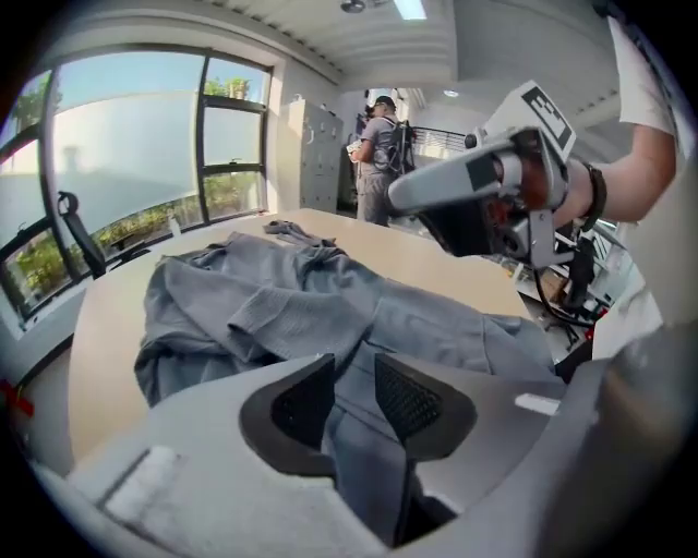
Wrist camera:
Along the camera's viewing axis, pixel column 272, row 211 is 219.6 cm out.
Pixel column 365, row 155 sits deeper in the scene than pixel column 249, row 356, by 100.3 cm.
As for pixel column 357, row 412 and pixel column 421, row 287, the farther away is pixel column 421, row 287.
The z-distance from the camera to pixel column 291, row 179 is 179.5 cm.
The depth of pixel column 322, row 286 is 27.9 cm.
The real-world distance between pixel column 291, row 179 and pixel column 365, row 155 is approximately 108.5 cm.
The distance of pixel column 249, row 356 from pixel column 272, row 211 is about 250.7 cm.
